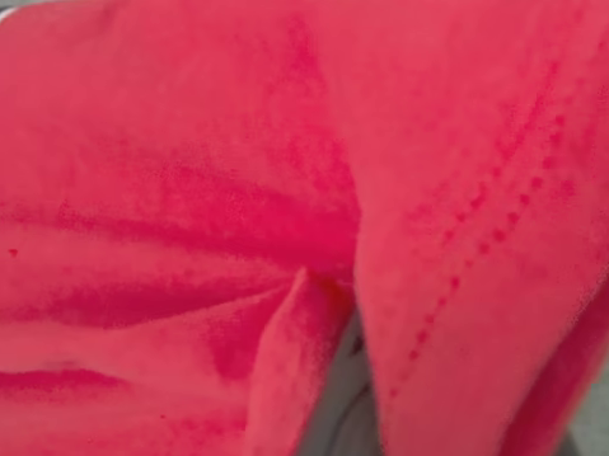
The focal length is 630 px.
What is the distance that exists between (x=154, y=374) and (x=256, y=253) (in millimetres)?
38

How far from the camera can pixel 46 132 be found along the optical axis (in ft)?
0.513

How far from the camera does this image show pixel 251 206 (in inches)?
5.45

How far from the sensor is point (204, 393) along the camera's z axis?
0.482 ft

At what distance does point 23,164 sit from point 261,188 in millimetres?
63

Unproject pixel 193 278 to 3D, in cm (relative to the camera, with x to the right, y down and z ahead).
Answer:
(-2.4, 1.1, 14.8)

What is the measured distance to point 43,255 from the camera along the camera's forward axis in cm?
16.3

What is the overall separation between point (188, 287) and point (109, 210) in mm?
26

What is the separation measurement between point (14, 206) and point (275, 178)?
71mm

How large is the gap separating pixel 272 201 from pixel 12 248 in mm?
71

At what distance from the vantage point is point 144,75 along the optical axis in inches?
5.65

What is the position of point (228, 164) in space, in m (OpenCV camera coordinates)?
(-0.016, -0.014, 0.138)

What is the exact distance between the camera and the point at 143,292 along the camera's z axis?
15.4 cm

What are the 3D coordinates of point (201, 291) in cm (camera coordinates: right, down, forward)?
(-2.3, 1.4, 14.7)

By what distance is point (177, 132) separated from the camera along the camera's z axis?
5.55 inches

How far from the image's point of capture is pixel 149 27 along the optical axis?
5.63 inches

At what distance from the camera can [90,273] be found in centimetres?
15.8
